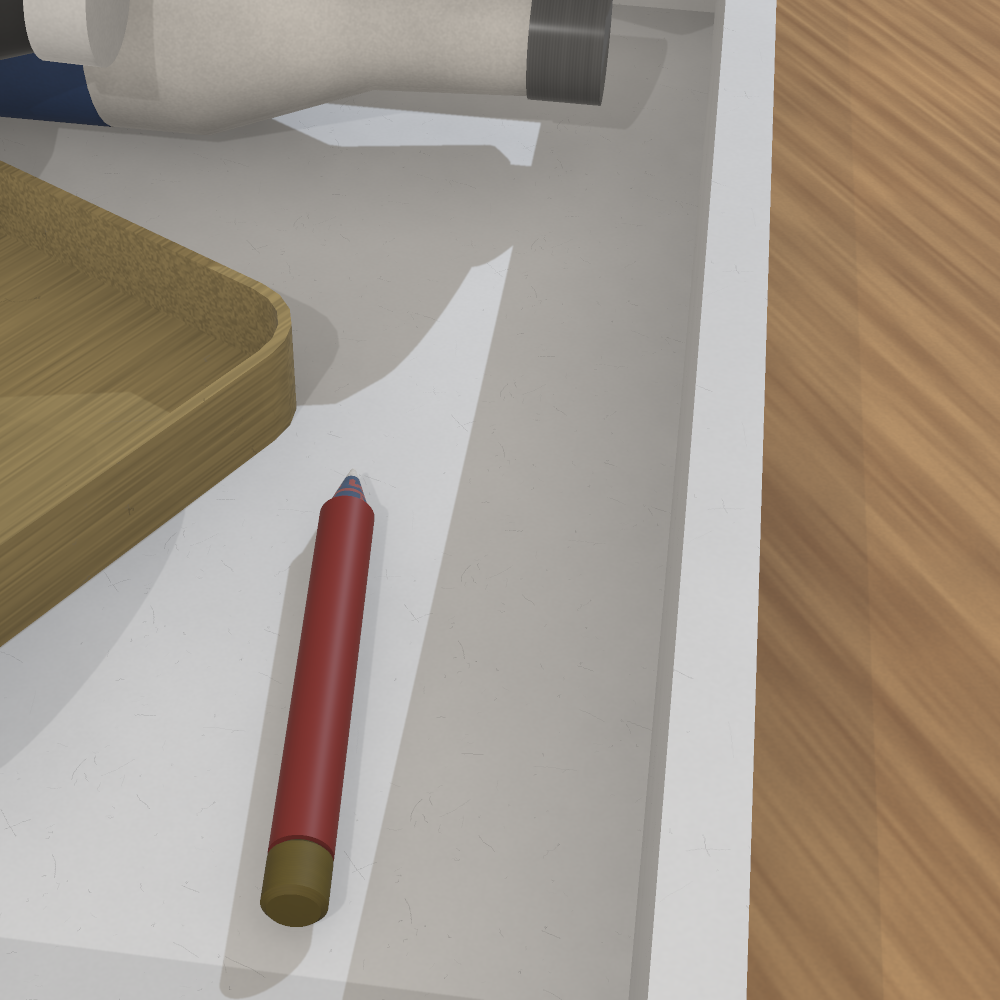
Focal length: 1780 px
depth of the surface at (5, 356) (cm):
36.2
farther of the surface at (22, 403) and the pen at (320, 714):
surface at (22, 403)
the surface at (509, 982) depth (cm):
25.8
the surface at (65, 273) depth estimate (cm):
38.4
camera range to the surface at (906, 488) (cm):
34.8
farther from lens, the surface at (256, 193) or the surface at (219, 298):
surface at (256, 193)
